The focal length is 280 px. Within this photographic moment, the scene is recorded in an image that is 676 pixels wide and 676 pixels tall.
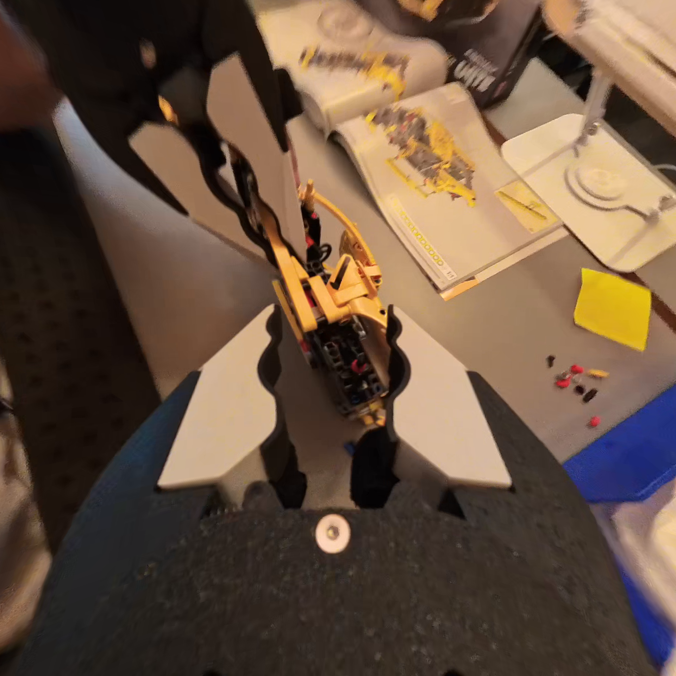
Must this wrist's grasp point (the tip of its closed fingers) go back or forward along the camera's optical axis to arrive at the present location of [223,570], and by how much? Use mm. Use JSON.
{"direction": "back", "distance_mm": 107}

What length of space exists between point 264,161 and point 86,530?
15.9 centimetres

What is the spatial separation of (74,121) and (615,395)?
690 mm

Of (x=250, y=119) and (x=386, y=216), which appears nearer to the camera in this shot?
(x=250, y=119)

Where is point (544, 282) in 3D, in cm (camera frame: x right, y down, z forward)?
(23.3, -6.2, 32.1)

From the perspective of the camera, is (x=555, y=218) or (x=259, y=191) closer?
(x=259, y=191)

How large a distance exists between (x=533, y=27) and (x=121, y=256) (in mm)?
529

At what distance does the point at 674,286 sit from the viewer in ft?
1.08

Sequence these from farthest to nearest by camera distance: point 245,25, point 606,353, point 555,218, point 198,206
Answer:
point 555,218 → point 606,353 → point 198,206 → point 245,25

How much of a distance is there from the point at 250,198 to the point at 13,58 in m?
0.22

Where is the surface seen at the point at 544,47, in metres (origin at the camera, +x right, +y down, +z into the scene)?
(1.005, -1.414, 1.381)

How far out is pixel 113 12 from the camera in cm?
11.2

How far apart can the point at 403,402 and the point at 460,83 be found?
1.703 feet

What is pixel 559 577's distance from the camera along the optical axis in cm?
4.7

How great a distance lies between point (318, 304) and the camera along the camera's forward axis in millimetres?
169

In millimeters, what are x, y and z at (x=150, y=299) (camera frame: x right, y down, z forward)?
(-190, -39, 289)

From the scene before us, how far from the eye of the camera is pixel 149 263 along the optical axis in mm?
301

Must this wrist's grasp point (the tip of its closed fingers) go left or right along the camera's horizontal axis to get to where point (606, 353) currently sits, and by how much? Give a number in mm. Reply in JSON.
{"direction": "right", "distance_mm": 283}

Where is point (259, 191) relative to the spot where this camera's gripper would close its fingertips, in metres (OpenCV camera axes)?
(-0.042, -0.065, 0.003)

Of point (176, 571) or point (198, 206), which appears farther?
point (198, 206)

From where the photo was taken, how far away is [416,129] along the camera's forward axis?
35.0 cm

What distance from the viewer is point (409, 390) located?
8.4 cm

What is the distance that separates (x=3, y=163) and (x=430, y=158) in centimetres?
47.5

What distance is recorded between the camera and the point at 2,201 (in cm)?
28.8

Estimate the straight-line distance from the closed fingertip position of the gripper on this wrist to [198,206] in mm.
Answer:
95

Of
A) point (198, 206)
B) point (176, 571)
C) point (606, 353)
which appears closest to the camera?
point (176, 571)

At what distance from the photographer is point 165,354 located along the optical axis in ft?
0.89
